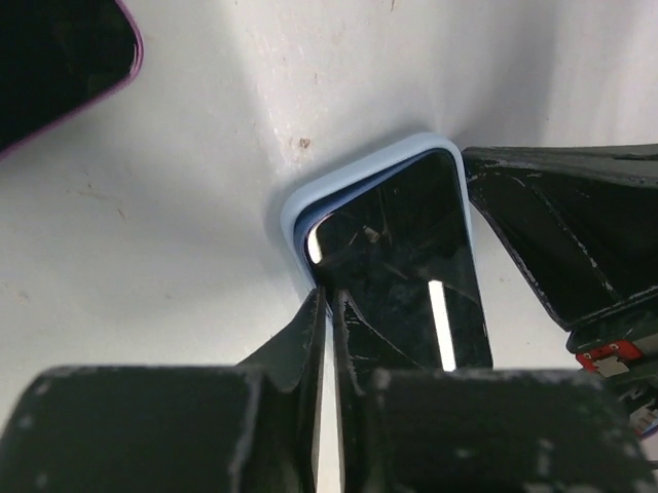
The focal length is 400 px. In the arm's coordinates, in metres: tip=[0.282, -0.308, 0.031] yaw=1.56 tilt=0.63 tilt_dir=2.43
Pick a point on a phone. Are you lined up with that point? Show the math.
Phone: at (377, 231)
Spot straight below the gripper: (306, 274)
Error right in the image ≈ 0.023 m
Error up in the image ≈ 0.021 m
Image right, in the arm's axes = (cos(yaw), sin(yaw)) = (cos(1.56), sin(1.56)) = (0.011, 1.000)
Image up, in the arm's axes = (-sin(yaw), cos(yaw)) = (-1.000, 0.011)
Move = error right * image right + error up * image up = 0.023 * (0.011, 1.000) + 0.021 * (-1.000, 0.011) = (-0.021, 0.023) m
Goal = tip + move = (0.282, -0.308) + (-0.021, 0.023) = (0.261, -0.285) m
Length of the move = sqrt((-0.021)^2 + 0.023^2) = 0.031 m
Lined up (within 0.02 m)? 0.031 >= 0.02, so no
